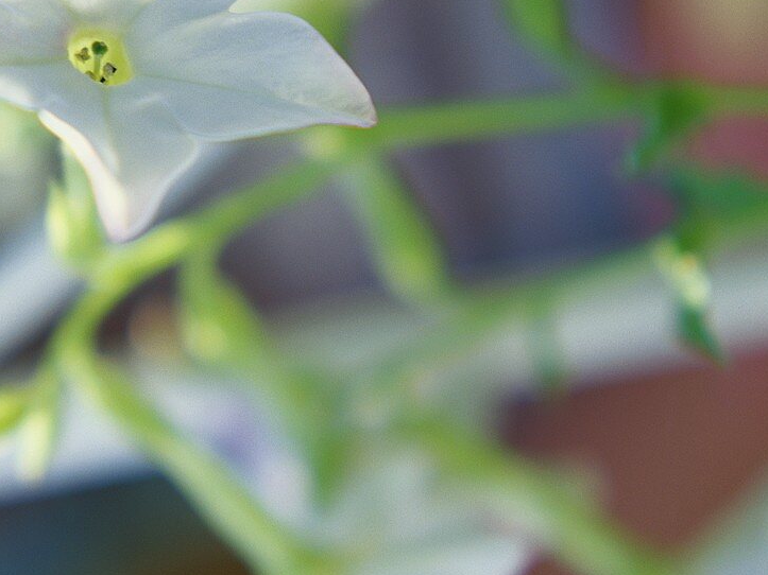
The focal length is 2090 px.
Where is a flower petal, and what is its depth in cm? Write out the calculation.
Pixel: (252, 75)
Endpoints: (135, 62), (367, 92)
Apparent size = sqrt((367 - 135)^2 + (92 - 62)^2) = 234 px
True size: about 2.1 cm
Distance from the camera = focal length * true size / apparent size = 2090 * 2.1 / 234 = 18.8 cm
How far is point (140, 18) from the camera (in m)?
0.20
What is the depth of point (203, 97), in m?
0.19
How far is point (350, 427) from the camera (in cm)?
25.6
